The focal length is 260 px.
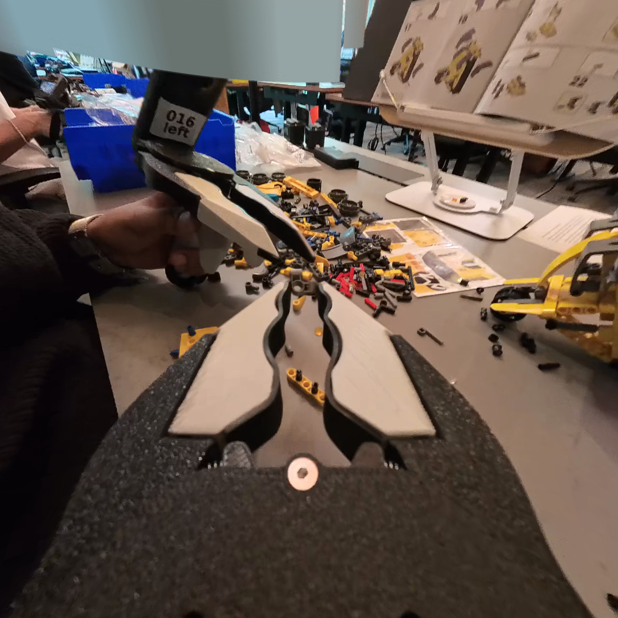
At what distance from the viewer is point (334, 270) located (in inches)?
12.48

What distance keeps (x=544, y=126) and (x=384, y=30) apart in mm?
327

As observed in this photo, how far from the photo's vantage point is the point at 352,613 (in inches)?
1.45

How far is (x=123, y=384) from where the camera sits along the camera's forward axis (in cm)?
20.1

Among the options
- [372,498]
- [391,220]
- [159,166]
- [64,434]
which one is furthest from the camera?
[391,220]

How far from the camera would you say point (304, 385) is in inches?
7.92

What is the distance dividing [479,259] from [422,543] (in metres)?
0.39

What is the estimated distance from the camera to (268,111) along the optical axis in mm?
4817

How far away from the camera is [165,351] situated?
8.89 inches

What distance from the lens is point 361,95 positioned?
470mm

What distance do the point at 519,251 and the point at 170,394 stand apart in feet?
1.52

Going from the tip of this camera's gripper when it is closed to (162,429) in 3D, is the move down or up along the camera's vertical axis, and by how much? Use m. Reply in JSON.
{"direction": "down", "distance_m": 0.044}

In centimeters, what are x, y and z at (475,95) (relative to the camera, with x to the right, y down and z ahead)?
(21.6, -27.8, 33.7)

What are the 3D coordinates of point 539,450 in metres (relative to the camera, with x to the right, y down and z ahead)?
(0.156, 0.096, 0.176)

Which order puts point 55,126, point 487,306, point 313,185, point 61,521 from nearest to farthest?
point 61,521
point 487,306
point 313,185
point 55,126

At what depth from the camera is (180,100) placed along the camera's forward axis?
20.1 cm

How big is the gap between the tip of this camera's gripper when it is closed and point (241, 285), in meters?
0.16

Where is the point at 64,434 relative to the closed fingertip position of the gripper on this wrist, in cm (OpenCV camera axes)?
(-15.1, 9.2, 0.7)

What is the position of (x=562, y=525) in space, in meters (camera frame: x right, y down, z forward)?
(0.143, 0.122, 0.147)

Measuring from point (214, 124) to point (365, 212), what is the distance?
337mm

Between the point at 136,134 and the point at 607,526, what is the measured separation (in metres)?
0.42

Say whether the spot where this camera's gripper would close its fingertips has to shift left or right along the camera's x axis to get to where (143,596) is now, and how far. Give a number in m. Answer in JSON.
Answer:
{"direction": "left", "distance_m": 0.024}

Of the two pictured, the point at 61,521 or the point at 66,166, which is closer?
the point at 61,521

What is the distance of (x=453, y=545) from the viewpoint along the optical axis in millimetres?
43

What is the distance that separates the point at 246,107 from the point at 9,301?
5.06m

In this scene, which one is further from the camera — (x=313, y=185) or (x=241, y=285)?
(x=313, y=185)
